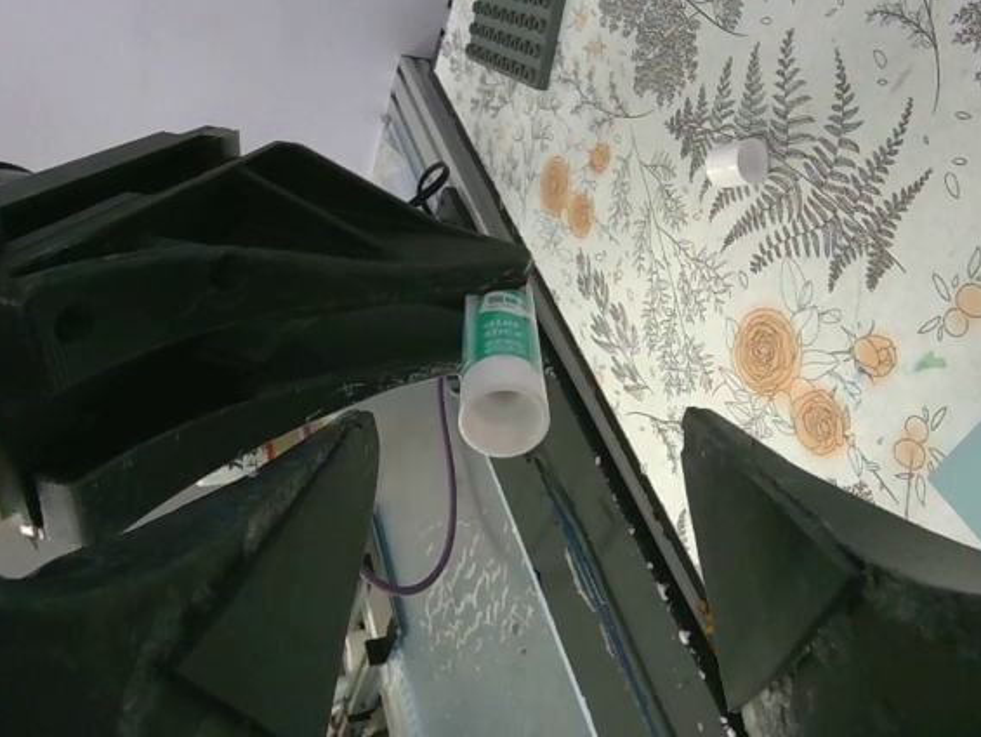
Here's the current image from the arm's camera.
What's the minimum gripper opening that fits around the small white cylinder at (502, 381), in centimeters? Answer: 1.7
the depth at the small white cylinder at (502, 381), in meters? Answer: 0.160
